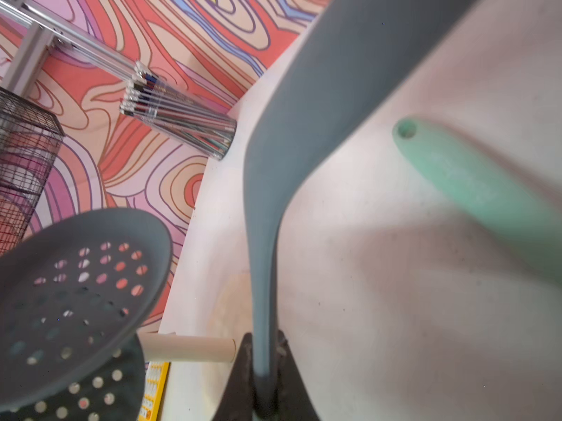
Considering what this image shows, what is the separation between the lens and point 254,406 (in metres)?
0.07

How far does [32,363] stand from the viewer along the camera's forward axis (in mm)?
95

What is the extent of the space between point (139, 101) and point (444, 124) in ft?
1.34

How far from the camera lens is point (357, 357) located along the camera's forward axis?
138mm

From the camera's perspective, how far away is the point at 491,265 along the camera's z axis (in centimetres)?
10.6

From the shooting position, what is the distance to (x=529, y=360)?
0.09 metres

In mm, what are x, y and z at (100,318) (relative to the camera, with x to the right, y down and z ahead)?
(-92, 51, 113)

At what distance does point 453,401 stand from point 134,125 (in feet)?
2.12

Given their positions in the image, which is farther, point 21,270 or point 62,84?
point 62,84

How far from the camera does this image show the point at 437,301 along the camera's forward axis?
0.384ft

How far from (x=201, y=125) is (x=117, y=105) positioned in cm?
26.0

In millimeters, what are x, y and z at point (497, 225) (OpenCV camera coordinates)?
(87, 6, 103)

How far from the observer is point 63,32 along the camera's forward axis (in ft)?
1.43

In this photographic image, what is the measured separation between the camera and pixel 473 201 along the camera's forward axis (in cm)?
11.1

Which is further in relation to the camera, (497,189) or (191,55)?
(191,55)

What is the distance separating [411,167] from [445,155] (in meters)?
0.02

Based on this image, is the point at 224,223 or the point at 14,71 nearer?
the point at 224,223
